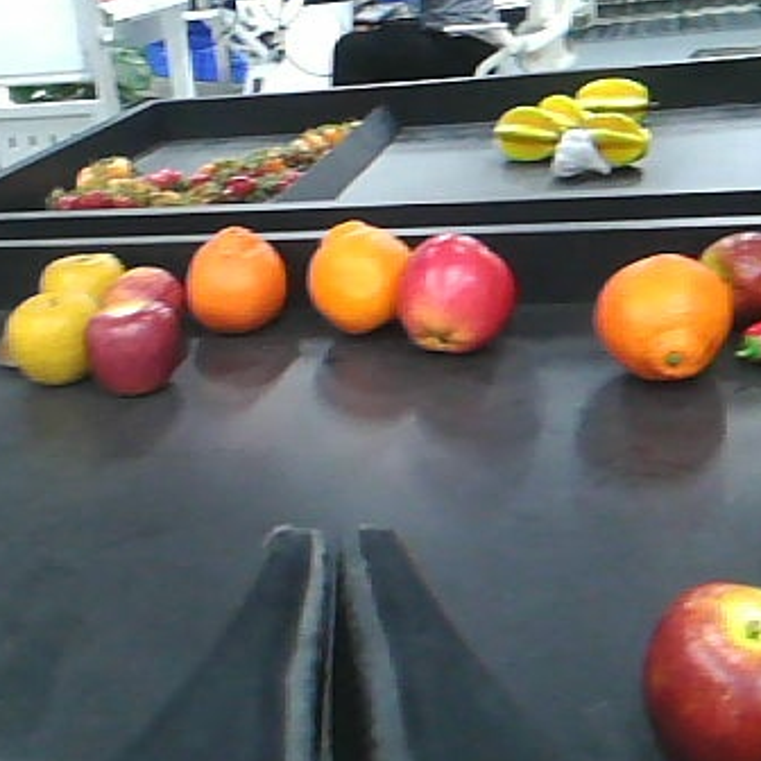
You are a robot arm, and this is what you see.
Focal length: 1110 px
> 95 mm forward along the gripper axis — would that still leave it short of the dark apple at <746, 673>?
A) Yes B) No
A
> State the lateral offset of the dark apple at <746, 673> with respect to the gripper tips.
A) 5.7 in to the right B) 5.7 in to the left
A
